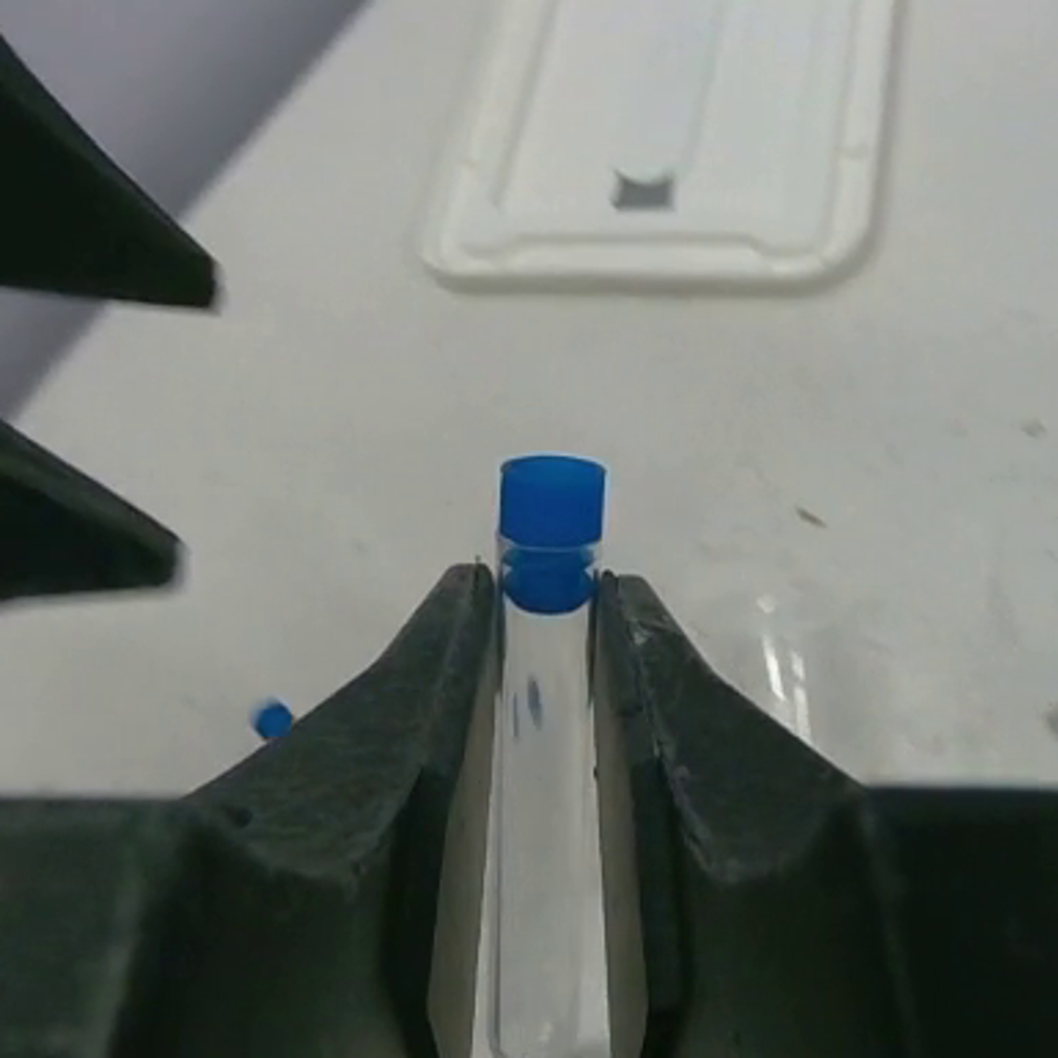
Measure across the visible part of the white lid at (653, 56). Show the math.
Physical size ≈ 21.3 cm
Endpoints: (485, 56), (888, 56)
Apparent size = 888 − 485 = 403 px
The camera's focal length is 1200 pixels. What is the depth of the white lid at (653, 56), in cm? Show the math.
Depth = focal length × physical size ÷ apparent size = 1200 × 21.3 ÷ 403 = 63.4 cm
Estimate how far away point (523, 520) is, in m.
0.14
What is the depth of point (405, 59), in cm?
67.5
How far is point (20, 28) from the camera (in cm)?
60.6
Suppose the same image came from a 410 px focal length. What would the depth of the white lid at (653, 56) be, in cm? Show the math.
Depth = focal length × physical size ÷ apparent size = 410 × 21.3 ÷ 403 = 21.7 cm
